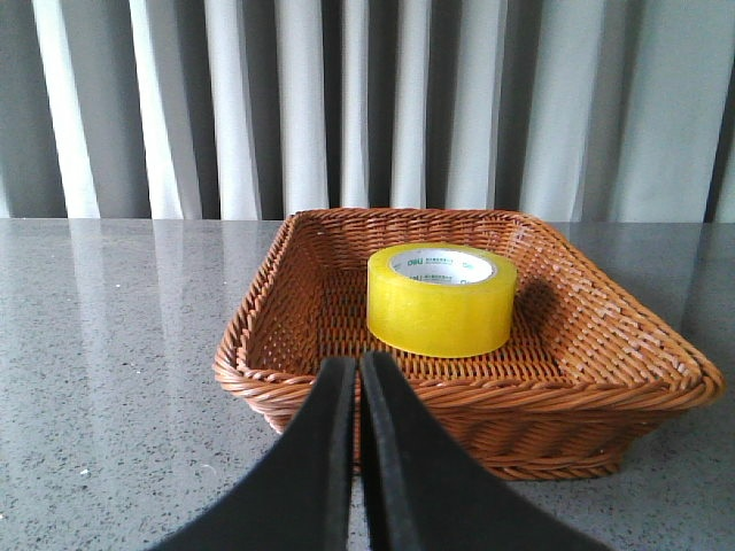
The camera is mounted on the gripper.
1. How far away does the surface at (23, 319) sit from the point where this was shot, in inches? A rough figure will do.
19 in, roughly.
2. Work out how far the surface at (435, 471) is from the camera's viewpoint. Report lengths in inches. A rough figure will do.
Looks like 3 in.
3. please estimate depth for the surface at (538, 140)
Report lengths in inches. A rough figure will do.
The depth is 30 in.
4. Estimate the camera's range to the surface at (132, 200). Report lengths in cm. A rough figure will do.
I'd say 80 cm.
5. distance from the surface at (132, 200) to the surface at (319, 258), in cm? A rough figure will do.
approx 39 cm
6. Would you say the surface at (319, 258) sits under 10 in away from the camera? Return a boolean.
false
